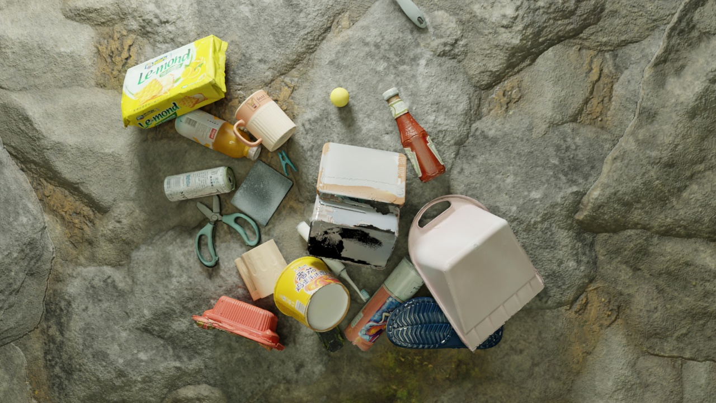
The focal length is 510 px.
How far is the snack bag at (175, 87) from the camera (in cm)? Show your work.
Endpoints: (121, 105), (225, 62)
Real size: about 23.9 cm
Apparent size = sqrt((225 - 121)^2 + (105 - 62)^2) = 113 px
Depth = focal length * real size / apparent size = 510 * 23.9 / 113 = 107.9 cm
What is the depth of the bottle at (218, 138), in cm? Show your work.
Endpoints: (178, 117), (259, 154)
Real size: about 19.5 cm
Apparent size = sqrt((259 - 178)^2 + (154 - 117)^2) = 89 px
Depth = focal length * real size / apparent size = 510 * 19.5 / 89 = 111.7 cm
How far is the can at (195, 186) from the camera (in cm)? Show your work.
Endpoints: (164, 190), (234, 177)
Real size: about 15.9 cm
Apparent size = sqrt((234 - 164)^2 + (190 - 177)^2) = 71 px
Depth = focal length * real size / apparent size = 510 * 15.9 / 71 = 114.2 cm
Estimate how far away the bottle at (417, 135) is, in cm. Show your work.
Endpoints: (388, 89), (434, 178)
Real size: about 20.8 cm
Apparent size = sqrt((434 - 388)^2 + (178 - 89)^2) = 100 px
Depth = focal length * real size / apparent size = 510 * 20.8 / 100 = 106.1 cm
